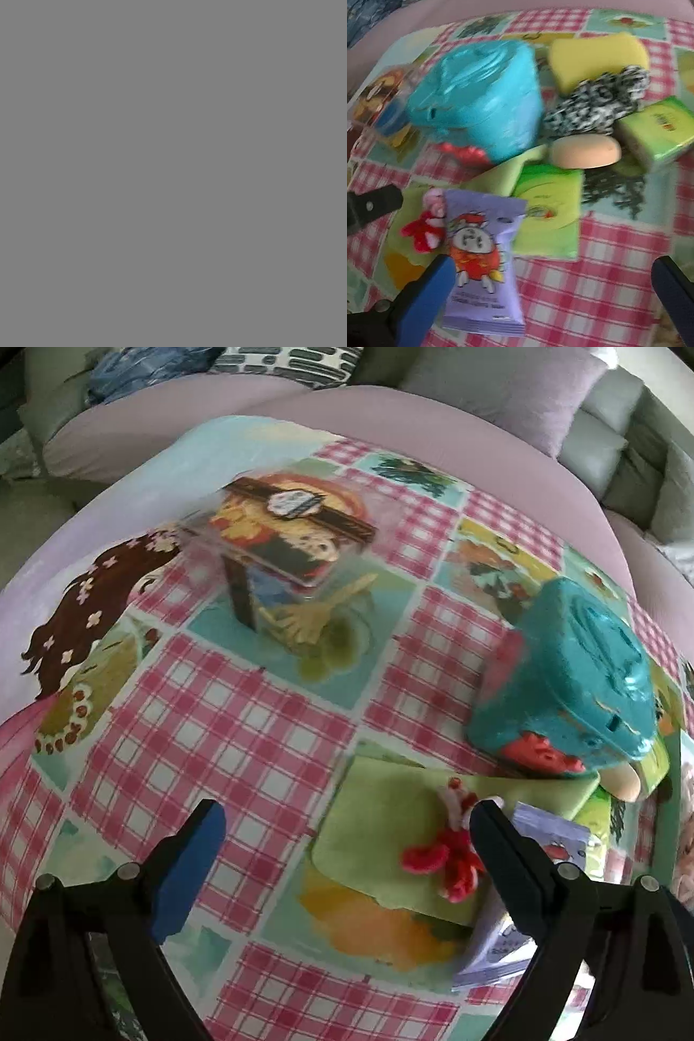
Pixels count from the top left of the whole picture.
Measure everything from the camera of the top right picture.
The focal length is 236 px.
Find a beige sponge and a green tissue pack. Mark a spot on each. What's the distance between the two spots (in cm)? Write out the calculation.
Beige sponge: pixel (585, 151), depth ≈ 14.6 cm
Green tissue pack: pixel (661, 131), depth ≈ 15.6 cm
Offset across the image ≈ 6.3 cm
Depth offset = 15.6 - 14.6 = 1.0 cm
Distance = √(offset across the image² + depth offset²) = √(6.3² + 1.0²) = 6.4 cm
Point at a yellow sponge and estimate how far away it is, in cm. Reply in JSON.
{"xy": [596, 59], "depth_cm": 19.3}
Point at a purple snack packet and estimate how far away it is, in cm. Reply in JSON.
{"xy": [482, 261], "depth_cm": 13.6}
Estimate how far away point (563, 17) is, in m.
0.292
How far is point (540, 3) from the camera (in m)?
0.355
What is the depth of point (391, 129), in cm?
23.8
